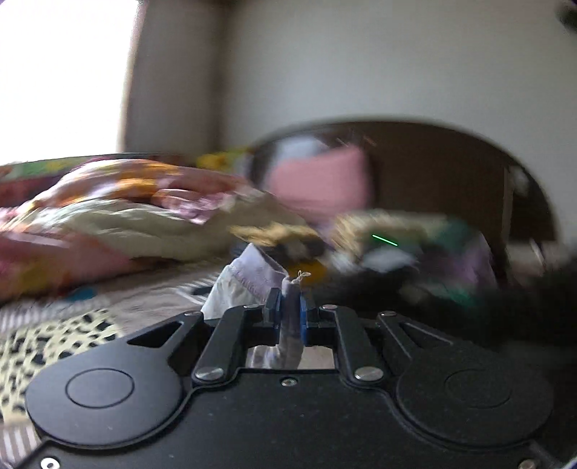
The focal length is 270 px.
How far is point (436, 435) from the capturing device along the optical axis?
0.121 ft

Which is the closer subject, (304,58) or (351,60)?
(351,60)

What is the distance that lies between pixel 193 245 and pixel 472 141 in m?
1.172

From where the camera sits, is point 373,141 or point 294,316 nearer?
point 294,316

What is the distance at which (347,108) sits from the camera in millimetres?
1305

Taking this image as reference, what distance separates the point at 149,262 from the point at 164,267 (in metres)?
0.052

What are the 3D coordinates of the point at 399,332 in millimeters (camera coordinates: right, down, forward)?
(36, 33, 78)

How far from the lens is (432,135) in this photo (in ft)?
3.344

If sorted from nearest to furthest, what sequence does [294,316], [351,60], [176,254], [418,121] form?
[294,316] < [176,254] < [418,121] < [351,60]

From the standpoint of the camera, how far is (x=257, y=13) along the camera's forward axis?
154.1 centimetres

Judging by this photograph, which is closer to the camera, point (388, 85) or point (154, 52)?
point (388, 85)

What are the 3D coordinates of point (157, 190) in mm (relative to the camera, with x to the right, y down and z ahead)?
(-463, -146, 848)

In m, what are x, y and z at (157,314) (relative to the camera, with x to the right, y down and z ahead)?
(-0.261, 0.162, 0.463)

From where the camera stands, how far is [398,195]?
1103mm

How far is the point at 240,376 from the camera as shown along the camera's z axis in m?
0.061

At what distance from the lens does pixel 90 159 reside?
1.207m

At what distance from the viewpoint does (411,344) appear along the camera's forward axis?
7.0 cm

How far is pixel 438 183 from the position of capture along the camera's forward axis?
1.005 meters

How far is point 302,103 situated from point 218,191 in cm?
83.1

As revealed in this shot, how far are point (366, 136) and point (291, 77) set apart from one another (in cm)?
67.8

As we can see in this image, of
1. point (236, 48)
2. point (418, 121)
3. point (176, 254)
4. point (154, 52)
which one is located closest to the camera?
point (176, 254)

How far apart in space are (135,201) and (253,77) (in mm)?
1328

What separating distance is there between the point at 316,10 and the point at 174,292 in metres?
1.765
